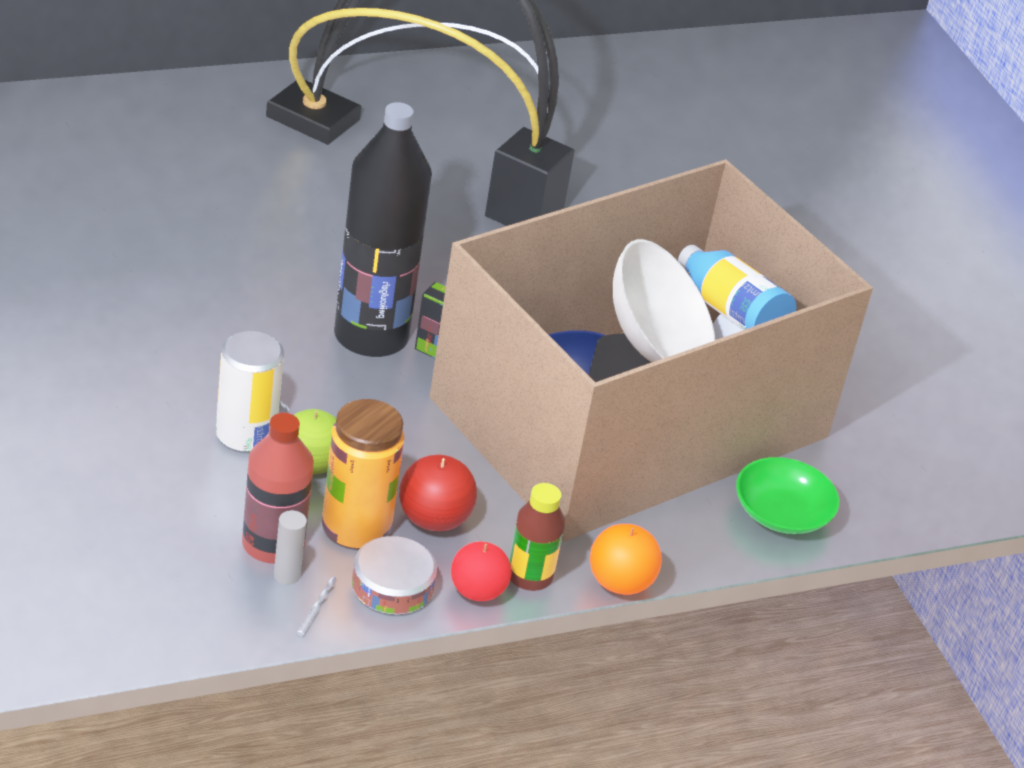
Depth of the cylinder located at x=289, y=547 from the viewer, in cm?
232
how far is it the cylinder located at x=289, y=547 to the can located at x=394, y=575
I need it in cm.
11
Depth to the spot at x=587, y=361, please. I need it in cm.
262
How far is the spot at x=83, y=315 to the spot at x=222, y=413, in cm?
26
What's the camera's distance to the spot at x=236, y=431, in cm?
248
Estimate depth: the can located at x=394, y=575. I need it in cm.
234
